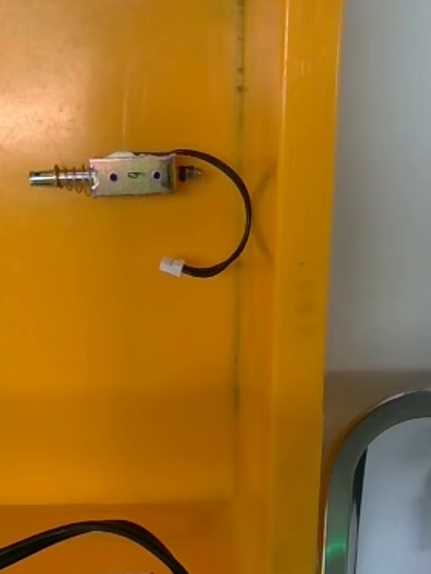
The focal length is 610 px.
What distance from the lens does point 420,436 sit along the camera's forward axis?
10.30 inches

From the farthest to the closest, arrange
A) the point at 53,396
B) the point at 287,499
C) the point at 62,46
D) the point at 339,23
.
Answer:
the point at 53,396, the point at 62,46, the point at 287,499, the point at 339,23

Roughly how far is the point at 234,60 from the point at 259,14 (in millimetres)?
28

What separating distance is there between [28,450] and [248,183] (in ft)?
0.477

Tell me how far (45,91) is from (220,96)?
64 millimetres

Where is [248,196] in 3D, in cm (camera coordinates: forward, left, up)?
(22.1, -1.2, 3.3)

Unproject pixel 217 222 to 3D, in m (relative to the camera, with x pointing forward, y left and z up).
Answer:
(0.236, -0.001, 0.025)

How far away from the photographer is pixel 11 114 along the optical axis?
22.2 centimetres

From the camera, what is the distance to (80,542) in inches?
9.57

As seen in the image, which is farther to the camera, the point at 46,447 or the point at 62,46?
the point at 46,447

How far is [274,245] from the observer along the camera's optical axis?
174mm

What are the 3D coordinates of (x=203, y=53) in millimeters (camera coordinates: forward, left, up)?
(221, 4, 84)

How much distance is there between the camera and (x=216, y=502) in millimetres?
266

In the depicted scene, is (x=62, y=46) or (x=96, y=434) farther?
(x=96, y=434)

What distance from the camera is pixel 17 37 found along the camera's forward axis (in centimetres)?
21.7

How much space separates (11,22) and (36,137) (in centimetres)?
4.0

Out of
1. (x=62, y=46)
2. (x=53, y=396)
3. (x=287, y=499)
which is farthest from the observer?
(x=53, y=396)

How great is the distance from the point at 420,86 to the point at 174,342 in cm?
13.6

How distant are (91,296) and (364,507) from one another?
0.153 meters

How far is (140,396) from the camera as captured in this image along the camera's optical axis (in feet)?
0.827

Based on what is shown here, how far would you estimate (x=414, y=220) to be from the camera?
0.242m

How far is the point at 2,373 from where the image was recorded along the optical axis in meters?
0.246

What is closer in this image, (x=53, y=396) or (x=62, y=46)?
(x=62, y=46)
